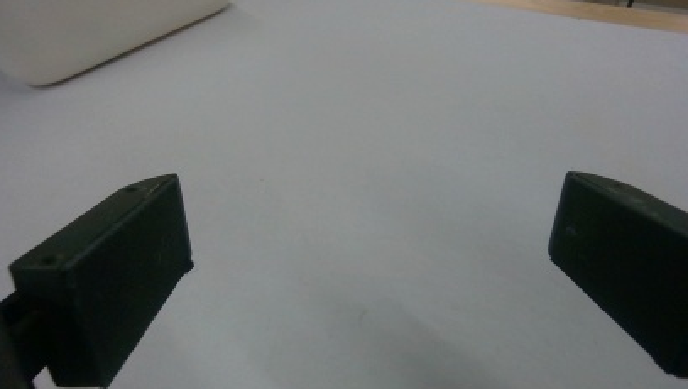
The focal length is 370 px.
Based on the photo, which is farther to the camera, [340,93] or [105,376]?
[340,93]

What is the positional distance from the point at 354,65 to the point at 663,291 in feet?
0.88

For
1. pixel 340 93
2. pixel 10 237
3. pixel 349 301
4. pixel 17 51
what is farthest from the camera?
pixel 17 51

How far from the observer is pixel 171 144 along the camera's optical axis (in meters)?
0.25

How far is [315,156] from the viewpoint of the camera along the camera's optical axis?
22.1 cm

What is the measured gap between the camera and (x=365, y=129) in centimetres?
23.5

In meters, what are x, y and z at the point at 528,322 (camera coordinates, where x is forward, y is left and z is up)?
(0.139, -0.070, -0.048)

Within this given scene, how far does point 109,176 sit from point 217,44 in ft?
0.64

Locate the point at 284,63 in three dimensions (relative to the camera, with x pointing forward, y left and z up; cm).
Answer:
(31.7, 5.1, 11.4)

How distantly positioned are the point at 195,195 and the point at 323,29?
23.2 centimetres

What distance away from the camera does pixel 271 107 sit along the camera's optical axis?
0.879ft

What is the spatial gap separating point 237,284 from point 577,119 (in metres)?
0.21

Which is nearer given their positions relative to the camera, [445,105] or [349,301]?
[349,301]

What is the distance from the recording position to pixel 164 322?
0.15 meters

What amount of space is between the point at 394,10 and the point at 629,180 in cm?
28.0

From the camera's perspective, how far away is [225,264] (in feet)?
0.57

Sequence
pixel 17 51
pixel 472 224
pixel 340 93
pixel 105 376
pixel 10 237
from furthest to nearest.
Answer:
pixel 17 51 > pixel 340 93 > pixel 10 237 > pixel 472 224 > pixel 105 376

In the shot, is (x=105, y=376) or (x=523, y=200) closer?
(x=105, y=376)

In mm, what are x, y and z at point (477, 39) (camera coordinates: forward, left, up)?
(310, -113, 131)

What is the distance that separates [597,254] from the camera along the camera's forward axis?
0.08 m

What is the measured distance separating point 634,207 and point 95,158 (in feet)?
0.94

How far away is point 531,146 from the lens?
0.683 feet

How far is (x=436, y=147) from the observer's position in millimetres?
215
